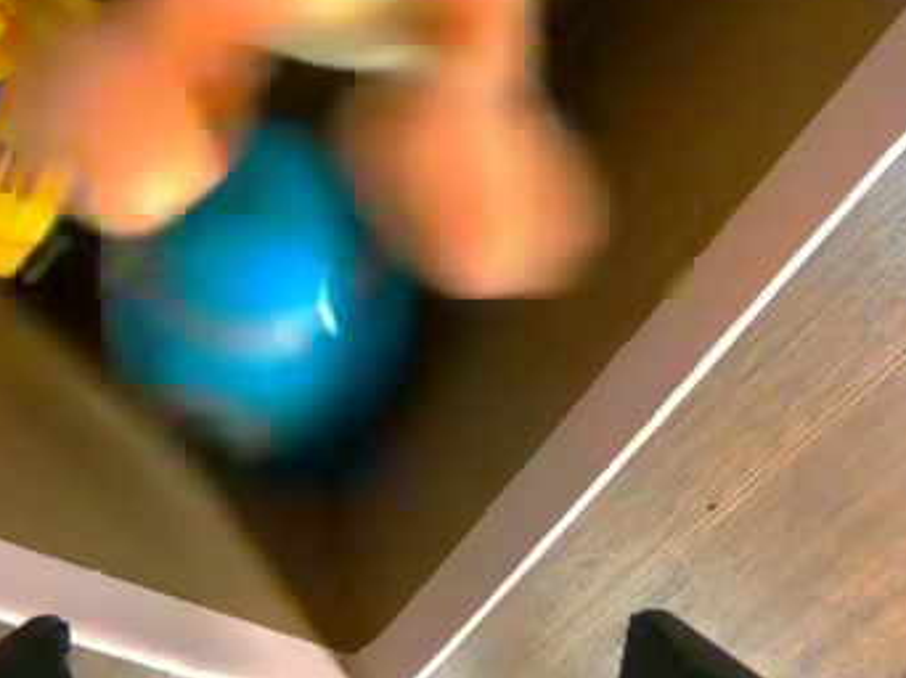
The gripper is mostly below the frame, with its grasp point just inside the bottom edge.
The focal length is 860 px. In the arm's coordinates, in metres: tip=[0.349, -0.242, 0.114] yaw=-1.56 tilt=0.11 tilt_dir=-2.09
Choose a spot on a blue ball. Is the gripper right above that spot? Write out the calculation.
Blue ball: pixel (263, 324)
Going straight down, the gripper lands at: (319, 355)
Gap right in the picture ≈ -0.010 m
Gap up in the picture ≈ 0.007 m
Picture right, in the arm's axes = (cos(yaw), sin(yaw)) = (cos(-1.56), sin(-1.56)) = (0.011, -1.000)
Picture up, in the arm's axes = (-sin(yaw), cos(yaw)) = (1.000, 0.011)
Move = gap right × picture right + gap up × picture up = -0.010 × (0.011, -1.000) + 0.007 × (1.000, 0.011) = (0.007, 0.010) m
New position = tip + move = (0.349, -0.242) + (0.007, 0.010) = (0.356, -0.232) m
Length of the move = √(0.007² + 0.010²) = 0.012 m
Lined up (within 0.02 m)? 0.012 < 0.02, so yes
